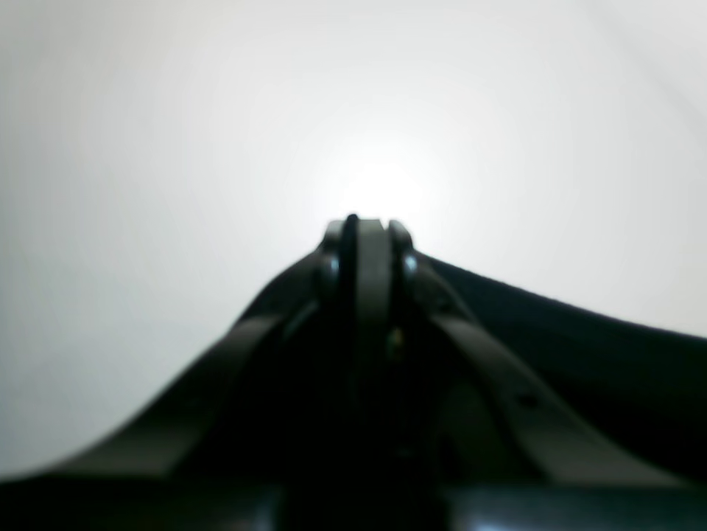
I'd like the distance from the camera to pixel 126,271.
A: 433 mm
B: 210 mm
C: 896 mm
D: 101 mm
Answer: B
I need the actual distance from pixel 346,85 to pixel 655,37, not the on-screen one.
A: 381 mm
B: 128 mm
C: 221 mm
Answer: C
Tell me the distance from the viewpoint to pixel 603,62.
A: 471 mm
B: 264 mm
Answer: B
Judge whether pixel 613,138 lies more than 400 mm away from the camera.
A: Yes
B: No
Answer: B
Compute the depth of pixel 346,85 in camera coordinates.
A: 248 mm
B: 786 mm
C: 441 mm
Answer: A
